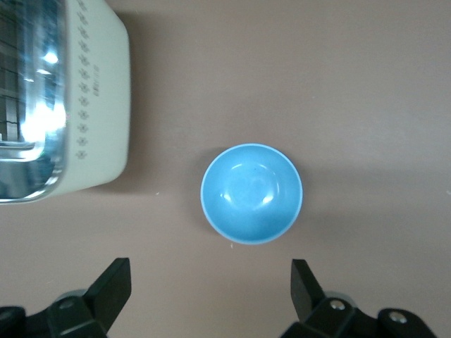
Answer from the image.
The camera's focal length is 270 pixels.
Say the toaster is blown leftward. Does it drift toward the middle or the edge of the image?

the edge

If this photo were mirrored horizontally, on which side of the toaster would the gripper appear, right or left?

left

